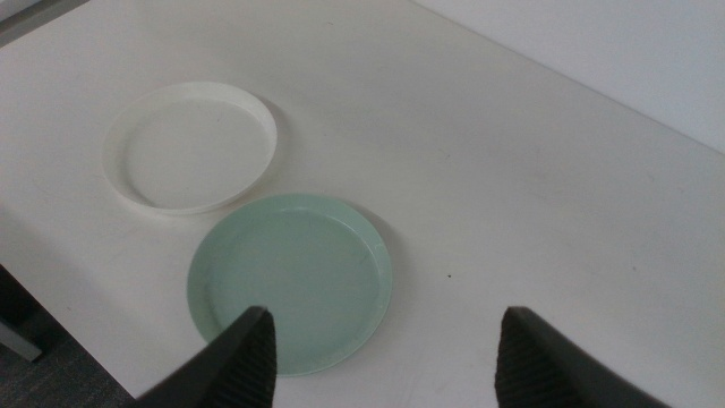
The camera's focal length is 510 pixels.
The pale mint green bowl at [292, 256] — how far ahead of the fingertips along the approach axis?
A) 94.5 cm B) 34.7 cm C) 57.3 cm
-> B
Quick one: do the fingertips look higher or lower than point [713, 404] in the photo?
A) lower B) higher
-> B
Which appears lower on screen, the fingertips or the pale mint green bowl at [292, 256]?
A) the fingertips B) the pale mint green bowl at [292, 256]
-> A
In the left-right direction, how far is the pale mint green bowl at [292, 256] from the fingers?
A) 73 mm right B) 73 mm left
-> B
